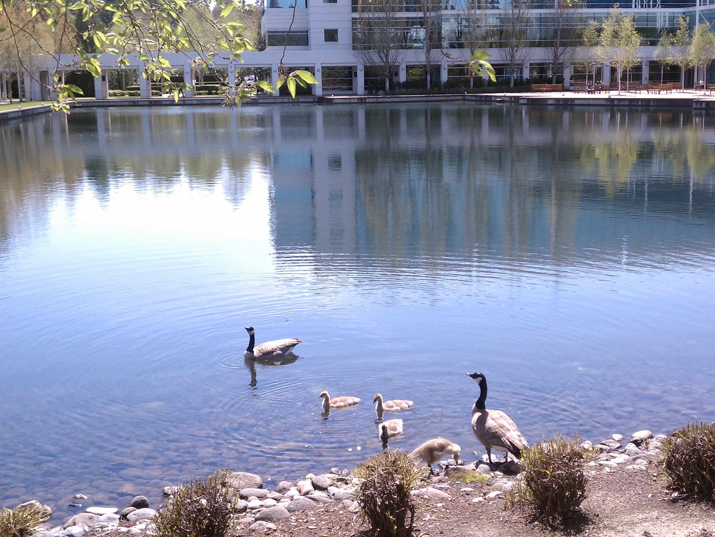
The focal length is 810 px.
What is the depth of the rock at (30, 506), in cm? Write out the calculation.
Endpoints: (16, 506), (51, 514)
True size: about 27.6 cm
Apparent size = sqrt((51 - 16)^2 + (514 - 506)^2) = 36 px
Distance from the camera = focal length * true size / apparent size = 810 * 27.6 / 36 = 621.0 cm
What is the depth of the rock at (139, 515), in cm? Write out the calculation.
Endpoints: (126, 517), (157, 513)
True size: about 23.9 cm
Apparent size = sqrt((157 - 126)^2 + (517 - 513)^2) = 31 px
Distance from the camera = focal length * true size / apparent size = 810 * 23.9 / 31 = 624.5 cm
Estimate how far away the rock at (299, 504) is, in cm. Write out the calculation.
Endpoints: (286, 509), (312, 500)
True size: about 20.5 cm
Apparent size = sqrt((312 - 286)^2 + (509 - 500)^2) = 28 px
Distance from the camera = focal length * true size / apparent size = 810 * 20.5 / 28 = 593.0 cm
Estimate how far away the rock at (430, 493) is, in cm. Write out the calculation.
Endpoints: (410, 493), (449, 495)
True size: about 29.3 cm
Apparent size = sqrt((449 - 410)^2 + (495 - 493)^2) = 39 px
Distance from the camera = focal length * true size / apparent size = 810 * 29.3 / 39 = 608.5 cm
